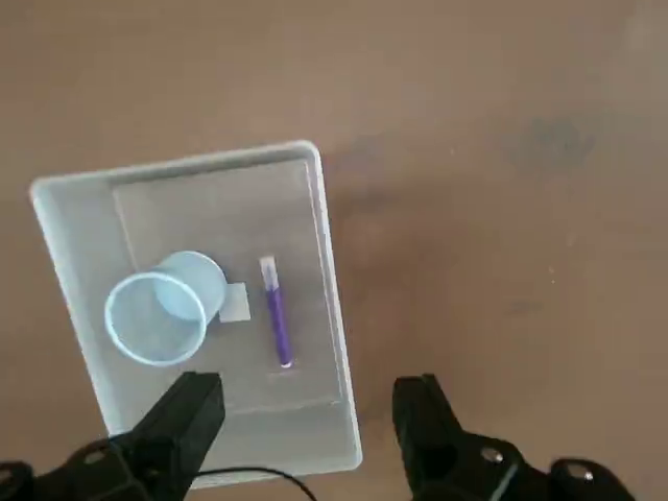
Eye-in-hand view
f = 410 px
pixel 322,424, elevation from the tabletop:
3.4 cm.
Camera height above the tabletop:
44.0 cm.
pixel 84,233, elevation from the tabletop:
5.0 cm.
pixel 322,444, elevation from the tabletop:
6.8 cm.
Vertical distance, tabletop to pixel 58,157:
0.0 cm.
